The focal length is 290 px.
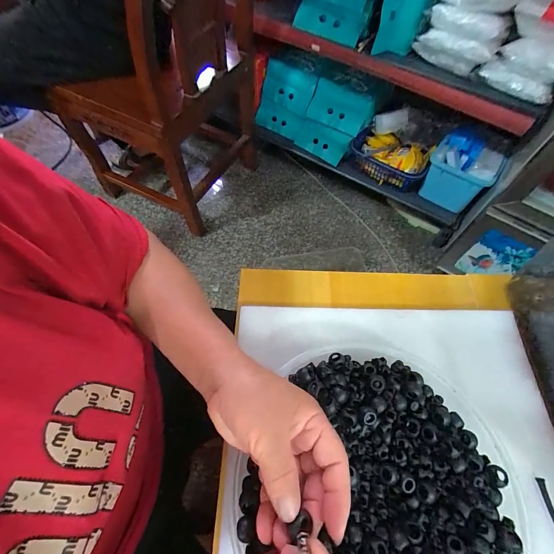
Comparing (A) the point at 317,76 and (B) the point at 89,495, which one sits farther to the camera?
(A) the point at 317,76

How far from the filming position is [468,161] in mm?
1115

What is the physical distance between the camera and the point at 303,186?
4.228ft

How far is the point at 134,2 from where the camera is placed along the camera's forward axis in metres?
0.651

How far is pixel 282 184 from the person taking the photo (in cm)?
130.2

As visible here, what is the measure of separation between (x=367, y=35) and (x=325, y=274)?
104.4 centimetres

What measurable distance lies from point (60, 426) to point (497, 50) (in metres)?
1.300

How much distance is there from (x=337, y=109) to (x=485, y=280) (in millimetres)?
968

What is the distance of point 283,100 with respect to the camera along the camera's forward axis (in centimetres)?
123.0

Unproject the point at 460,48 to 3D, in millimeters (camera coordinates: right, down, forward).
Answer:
(540, -674, 864)

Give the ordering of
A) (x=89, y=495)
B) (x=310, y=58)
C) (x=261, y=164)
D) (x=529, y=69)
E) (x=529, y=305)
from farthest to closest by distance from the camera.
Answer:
1. (x=261, y=164)
2. (x=310, y=58)
3. (x=529, y=69)
4. (x=529, y=305)
5. (x=89, y=495)

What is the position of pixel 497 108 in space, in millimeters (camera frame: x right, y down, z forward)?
(617, -470, 818)

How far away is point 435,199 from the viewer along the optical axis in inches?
41.41

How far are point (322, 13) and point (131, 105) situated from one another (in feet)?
2.313

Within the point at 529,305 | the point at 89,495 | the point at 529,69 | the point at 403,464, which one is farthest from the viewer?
the point at 529,69

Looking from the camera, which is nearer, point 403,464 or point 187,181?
point 403,464

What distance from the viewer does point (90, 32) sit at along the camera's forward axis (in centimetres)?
76.5

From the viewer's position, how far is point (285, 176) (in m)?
1.322

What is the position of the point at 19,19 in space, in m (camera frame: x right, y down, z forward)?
(-0.691, -0.689, 0.785)

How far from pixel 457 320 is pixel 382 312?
89mm

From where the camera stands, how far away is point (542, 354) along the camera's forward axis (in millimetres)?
326

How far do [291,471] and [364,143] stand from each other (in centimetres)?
118.5

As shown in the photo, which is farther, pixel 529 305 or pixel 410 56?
pixel 410 56
